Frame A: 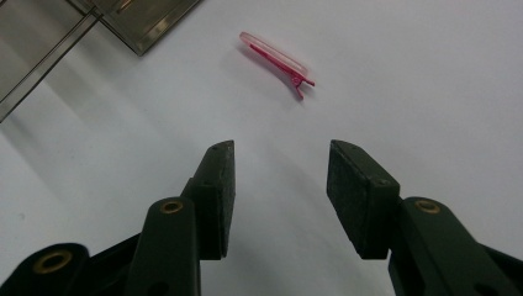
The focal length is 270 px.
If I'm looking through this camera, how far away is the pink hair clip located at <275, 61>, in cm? 15.4
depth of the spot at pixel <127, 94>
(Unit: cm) 15.9
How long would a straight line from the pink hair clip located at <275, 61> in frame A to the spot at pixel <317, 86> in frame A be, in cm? 2.9
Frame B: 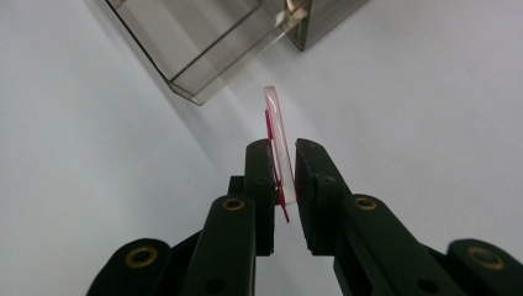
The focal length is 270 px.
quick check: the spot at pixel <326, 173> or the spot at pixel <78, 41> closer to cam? spot at pixel <326, 173>
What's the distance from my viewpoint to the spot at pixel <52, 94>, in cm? 18.7
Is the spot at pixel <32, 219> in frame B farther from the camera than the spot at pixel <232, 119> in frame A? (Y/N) Y
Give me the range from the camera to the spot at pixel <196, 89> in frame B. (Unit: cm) 13.6
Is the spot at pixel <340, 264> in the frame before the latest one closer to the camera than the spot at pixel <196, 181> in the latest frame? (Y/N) Y
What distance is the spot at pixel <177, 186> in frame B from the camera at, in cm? 17.3
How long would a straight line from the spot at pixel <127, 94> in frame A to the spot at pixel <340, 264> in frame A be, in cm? 15.2
